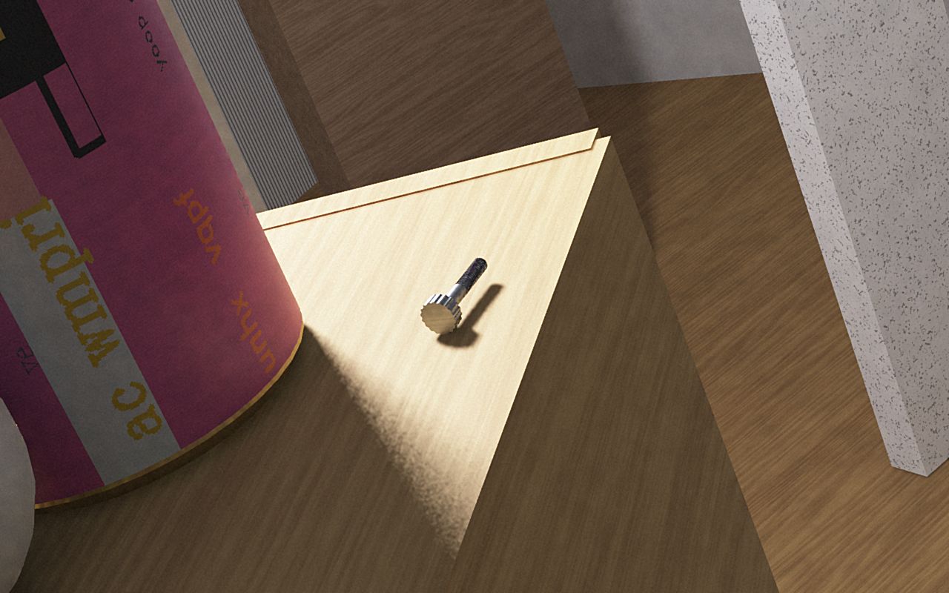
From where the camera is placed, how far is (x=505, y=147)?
3.156 m

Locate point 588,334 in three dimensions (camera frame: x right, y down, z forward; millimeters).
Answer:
(22, 7, 366)

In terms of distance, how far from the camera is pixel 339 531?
0.306m

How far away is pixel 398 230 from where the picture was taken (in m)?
0.405

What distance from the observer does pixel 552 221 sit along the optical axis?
0.380 metres

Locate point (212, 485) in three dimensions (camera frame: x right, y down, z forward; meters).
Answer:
(-0.046, 0.033, 0.336)

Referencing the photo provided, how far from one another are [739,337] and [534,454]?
2.880m

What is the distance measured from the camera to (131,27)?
0.329 m

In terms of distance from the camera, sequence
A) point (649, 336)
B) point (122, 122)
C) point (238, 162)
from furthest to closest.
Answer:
point (238, 162) > point (649, 336) > point (122, 122)

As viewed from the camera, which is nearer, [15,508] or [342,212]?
[15,508]

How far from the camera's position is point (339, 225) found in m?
0.419

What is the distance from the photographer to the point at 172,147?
335mm

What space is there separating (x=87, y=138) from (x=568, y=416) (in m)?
0.098

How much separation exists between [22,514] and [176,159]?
0.068 meters

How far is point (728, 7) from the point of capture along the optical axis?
4080 millimetres

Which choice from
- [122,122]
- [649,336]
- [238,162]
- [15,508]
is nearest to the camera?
[15,508]

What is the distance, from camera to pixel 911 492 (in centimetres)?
263.5

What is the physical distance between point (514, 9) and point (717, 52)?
3.734ft

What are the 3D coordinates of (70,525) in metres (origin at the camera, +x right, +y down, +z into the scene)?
(-0.072, 0.041, 0.342)

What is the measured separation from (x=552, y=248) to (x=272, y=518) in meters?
0.084

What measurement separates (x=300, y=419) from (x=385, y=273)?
52 mm

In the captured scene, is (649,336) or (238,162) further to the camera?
(238,162)

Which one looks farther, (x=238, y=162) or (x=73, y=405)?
(x=238, y=162)
